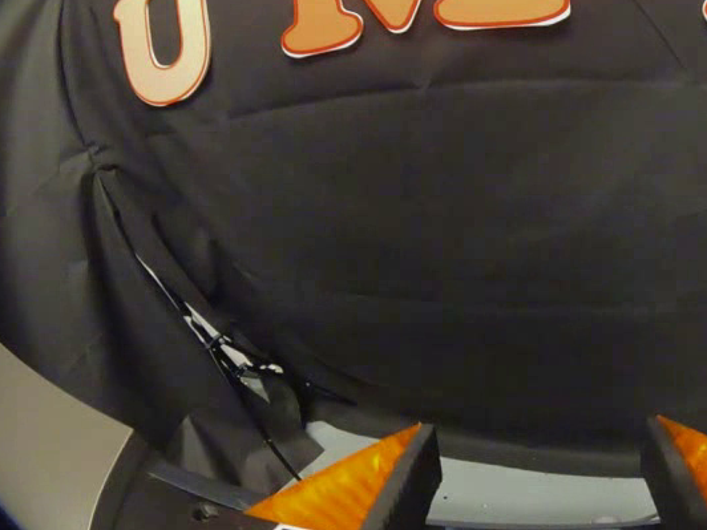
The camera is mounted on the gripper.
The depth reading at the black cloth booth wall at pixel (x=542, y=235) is five hundred sixty-four millimetres.
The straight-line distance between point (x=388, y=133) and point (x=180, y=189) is five hundred twenty-five millimetres.
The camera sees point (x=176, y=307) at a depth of nine hundred ninety-five millimetres.
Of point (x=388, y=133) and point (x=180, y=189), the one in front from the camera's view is point (x=388, y=133).
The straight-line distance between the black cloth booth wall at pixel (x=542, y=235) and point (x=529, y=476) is seven hundred eighty-eight millimetres.
